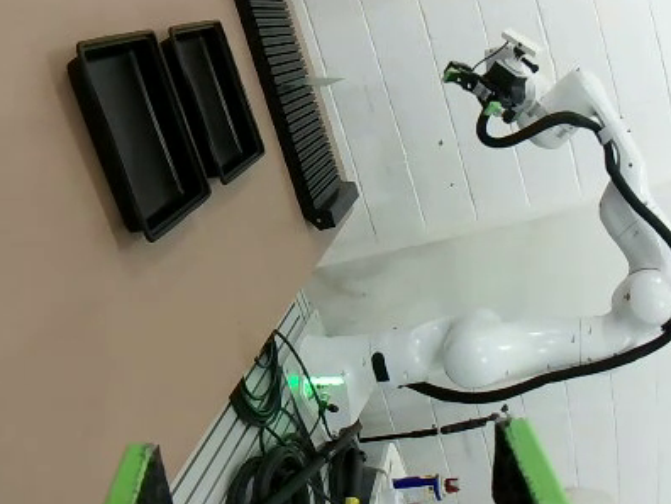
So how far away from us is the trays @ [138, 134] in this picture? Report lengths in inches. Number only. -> 23.1
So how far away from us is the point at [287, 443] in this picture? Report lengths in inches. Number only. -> 40.4
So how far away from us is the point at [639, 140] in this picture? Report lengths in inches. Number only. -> 76.0
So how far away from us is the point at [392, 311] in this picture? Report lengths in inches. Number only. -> 91.3
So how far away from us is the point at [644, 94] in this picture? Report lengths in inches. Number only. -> 73.7
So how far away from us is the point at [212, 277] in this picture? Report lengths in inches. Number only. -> 26.7
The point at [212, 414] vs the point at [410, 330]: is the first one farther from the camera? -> no
